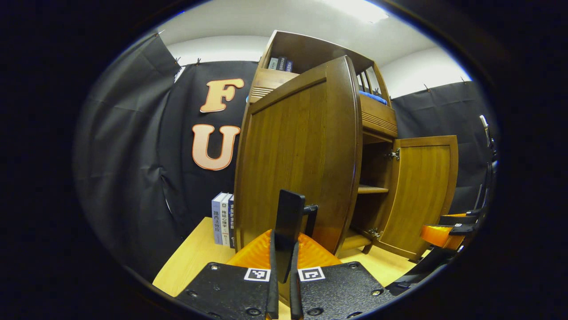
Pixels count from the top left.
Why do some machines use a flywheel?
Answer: A flywheel stores spinning energy, which helps keep the machine's speed steady.
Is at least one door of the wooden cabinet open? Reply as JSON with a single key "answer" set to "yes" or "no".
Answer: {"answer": "yes"}
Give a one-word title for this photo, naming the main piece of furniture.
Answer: Cabinet
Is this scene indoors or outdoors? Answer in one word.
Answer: Indoors
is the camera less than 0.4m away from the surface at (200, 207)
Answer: no
